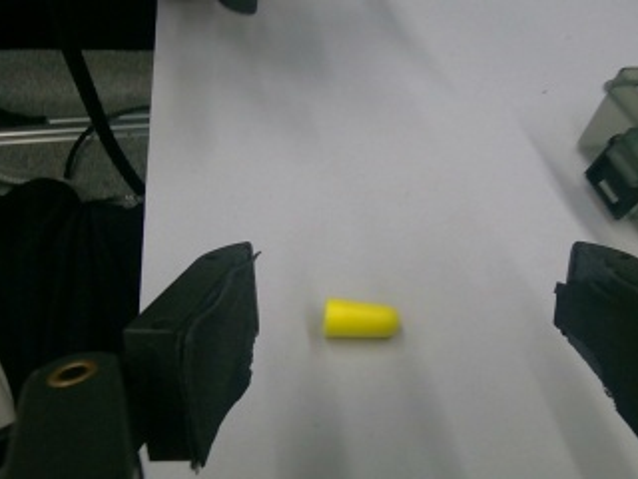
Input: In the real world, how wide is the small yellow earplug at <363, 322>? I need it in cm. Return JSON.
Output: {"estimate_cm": 1.2}
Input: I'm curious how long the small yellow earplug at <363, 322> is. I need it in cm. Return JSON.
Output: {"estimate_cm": 2.5}
